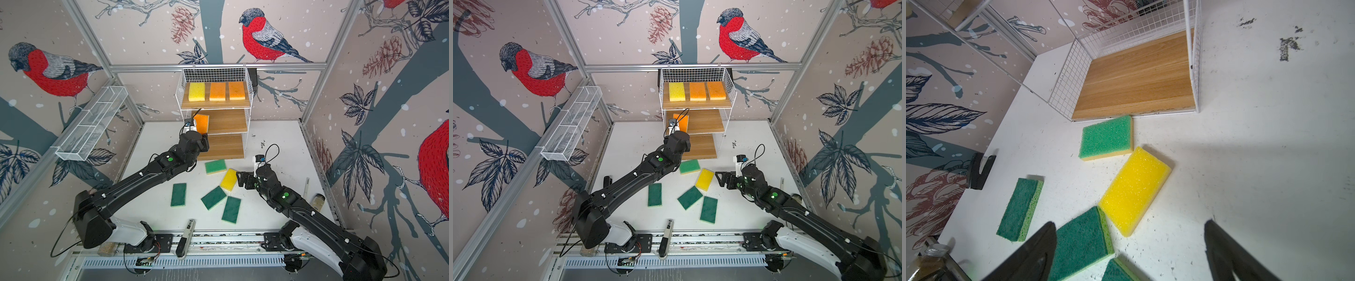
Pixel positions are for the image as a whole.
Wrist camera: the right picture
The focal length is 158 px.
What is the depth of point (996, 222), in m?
0.387
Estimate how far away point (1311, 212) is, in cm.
17.0
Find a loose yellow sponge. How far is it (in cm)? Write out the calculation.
Pixel: (1135, 189)
Edge pixels: (1112, 221), (1155, 157)
Apparent size = √((1155 - 1112)² + (221 - 157)²) = 77 px
Actual size ≈ 11.4 cm
Depth = focal length · actual size / apparent size = 158 · 11.4 / 77 = 23.4 cm
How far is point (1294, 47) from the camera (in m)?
0.245
